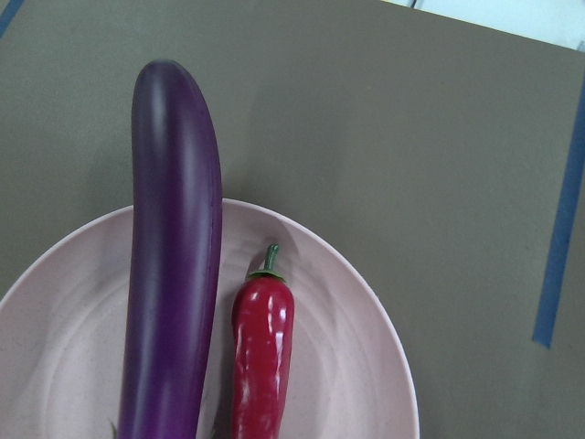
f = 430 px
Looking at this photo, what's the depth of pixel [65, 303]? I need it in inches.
Somewhere near 9.3 in.
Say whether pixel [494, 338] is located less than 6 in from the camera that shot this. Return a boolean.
False
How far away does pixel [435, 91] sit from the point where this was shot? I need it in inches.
About 10.8 in.
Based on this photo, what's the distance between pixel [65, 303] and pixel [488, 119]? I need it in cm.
I'd say 27.4 cm.
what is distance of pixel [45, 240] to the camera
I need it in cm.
Depth: 26.3 cm.
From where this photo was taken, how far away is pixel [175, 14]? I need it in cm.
Roughly 30.1 cm.
